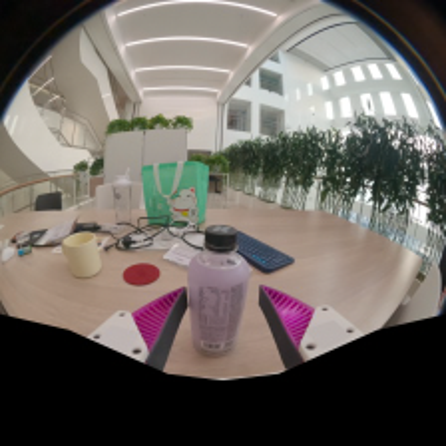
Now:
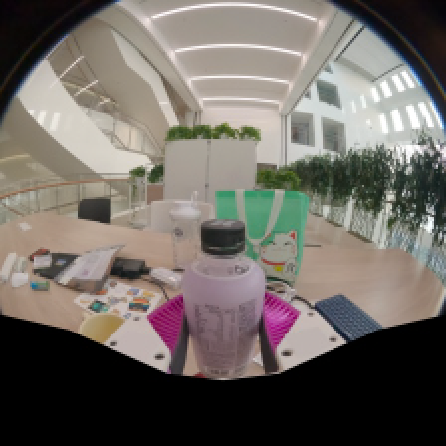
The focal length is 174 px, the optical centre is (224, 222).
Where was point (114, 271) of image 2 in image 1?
[76, 230]
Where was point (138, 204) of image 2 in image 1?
[81, 198]
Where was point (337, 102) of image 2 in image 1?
[279, 90]
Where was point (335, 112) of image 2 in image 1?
[276, 99]
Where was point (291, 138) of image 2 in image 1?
[228, 124]
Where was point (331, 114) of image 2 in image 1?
[271, 101]
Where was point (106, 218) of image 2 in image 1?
[59, 209]
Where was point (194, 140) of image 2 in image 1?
[131, 131]
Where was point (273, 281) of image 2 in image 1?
[183, 223]
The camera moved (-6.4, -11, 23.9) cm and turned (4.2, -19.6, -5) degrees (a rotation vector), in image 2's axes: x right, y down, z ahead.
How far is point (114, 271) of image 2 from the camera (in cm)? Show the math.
Same point in image 1: (76, 230)
Lens distortion: too large to triangulate
Depth ≈ 43.3 cm
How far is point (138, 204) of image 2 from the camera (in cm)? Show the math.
Same point in image 1: (81, 198)
Lens distortion: too large to triangulate
Depth ≈ 345.6 cm
